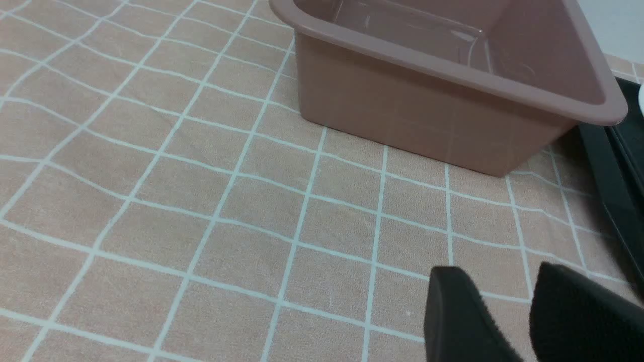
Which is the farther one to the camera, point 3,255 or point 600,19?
point 600,19

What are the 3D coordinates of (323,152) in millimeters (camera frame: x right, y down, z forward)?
(-1, -24, 314)

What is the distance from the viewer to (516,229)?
1.005 feet

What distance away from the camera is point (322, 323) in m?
0.23

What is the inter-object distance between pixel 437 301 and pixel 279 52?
0.32 m

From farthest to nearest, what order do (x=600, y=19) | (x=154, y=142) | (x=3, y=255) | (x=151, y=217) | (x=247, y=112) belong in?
(x=600, y=19)
(x=247, y=112)
(x=154, y=142)
(x=151, y=217)
(x=3, y=255)

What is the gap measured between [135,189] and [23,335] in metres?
0.09

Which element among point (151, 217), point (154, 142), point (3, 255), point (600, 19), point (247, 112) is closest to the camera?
point (3, 255)

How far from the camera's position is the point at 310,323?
22.5cm

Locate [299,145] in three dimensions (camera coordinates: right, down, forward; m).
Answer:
(-0.017, -0.029, 0.313)

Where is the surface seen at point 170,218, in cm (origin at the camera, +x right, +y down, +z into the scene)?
(-8.4, 1.8, 24.8)

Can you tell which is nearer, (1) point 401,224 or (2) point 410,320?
(2) point 410,320

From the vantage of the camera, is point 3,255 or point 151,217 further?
point 151,217

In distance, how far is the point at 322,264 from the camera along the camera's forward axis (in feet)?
0.82

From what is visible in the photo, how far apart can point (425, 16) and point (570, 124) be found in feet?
0.90

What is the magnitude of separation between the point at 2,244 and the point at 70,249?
0.03m

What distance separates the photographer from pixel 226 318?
0.22 m

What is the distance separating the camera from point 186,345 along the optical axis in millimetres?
205

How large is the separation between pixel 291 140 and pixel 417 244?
4.35 inches

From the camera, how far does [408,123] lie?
306 mm

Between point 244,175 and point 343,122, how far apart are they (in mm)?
83

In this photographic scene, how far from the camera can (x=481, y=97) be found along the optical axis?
26.9cm

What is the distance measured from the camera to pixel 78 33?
13.31 inches
